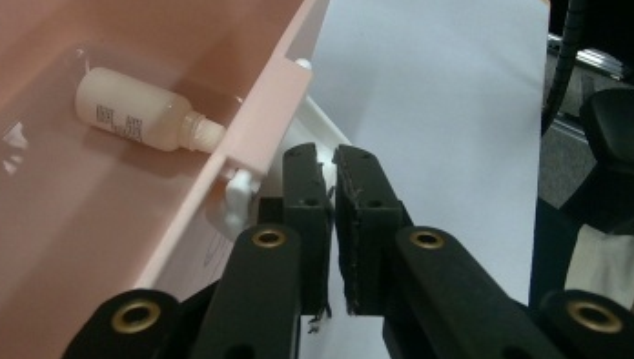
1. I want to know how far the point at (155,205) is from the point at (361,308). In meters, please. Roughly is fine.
0.15 m
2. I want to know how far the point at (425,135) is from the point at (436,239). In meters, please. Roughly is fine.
0.20 m
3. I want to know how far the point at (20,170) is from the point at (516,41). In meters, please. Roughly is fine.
0.37 m
